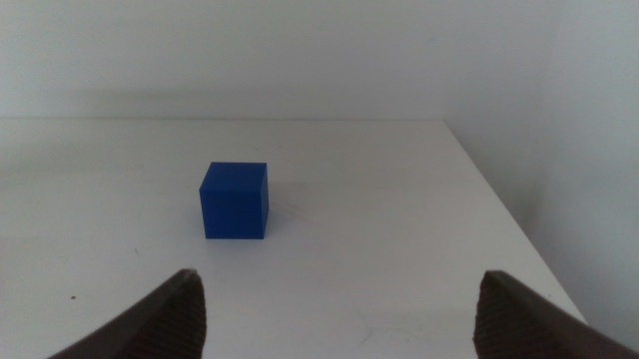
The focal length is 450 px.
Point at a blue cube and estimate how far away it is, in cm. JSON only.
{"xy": [236, 200], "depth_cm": 38.5}
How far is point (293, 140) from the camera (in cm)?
59.7
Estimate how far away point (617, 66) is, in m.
0.50
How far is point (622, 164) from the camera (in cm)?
49.3
